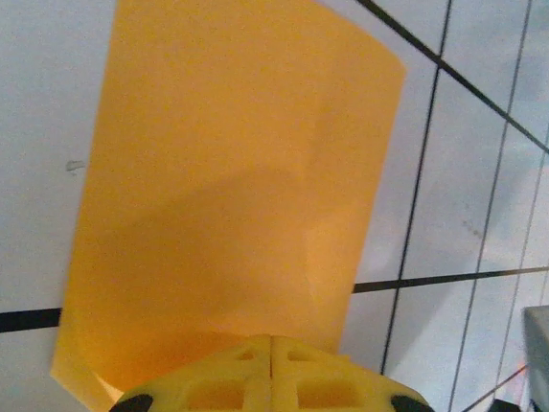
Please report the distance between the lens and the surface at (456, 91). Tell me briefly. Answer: In this image, the depth of the surface at (456, 91) is roughly 185 mm.
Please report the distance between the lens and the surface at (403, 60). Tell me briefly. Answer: In this image, the depth of the surface at (403, 60) is roughly 150 mm.
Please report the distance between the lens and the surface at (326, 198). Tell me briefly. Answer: In this image, the depth of the surface at (326, 198) is roughly 129 mm.
